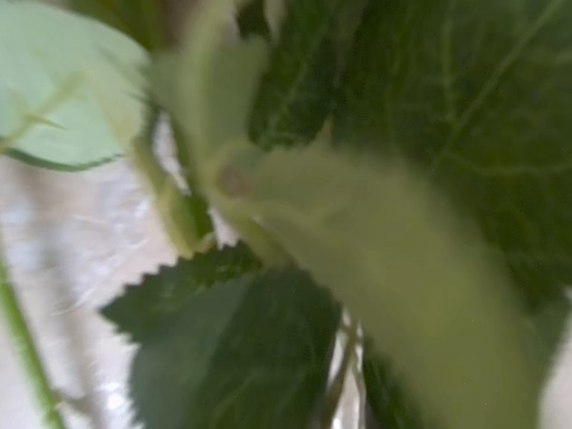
Prompt: Please report the distance between the lens and the point at (x=285, y=370). Use millimetres. A rough figure will do. Number only.
Response: 71

Prompt: Estimate the camera's range to the point at (x=119, y=258). Use millimetres. A rough figure will do. Number only.
Response: 124

Prompt: So how far away from us is the point at (x=92, y=288) in this picture in millimetres? A rough figure will do. Number only.
Response: 126

Prompt: Which of the point at (x=88, y=372) or the point at (x=20, y=12) is the shorter distance from the camera?
Response: point at (x=20, y=12)

Prompt: Distance, the point at (x=20, y=12) to the point at (x=285, y=370) in millimetres? A rough figure will do. Number only.
Response: 75

Prompt: What's the range from the camera to the point at (x=45, y=216) in millimetres? A rough figure will do. Number only.
Response: 121

Prompt: How far back from the lens is the point at (x=82, y=374) in millimetres? A rough figure will do. Number only.
Response: 134

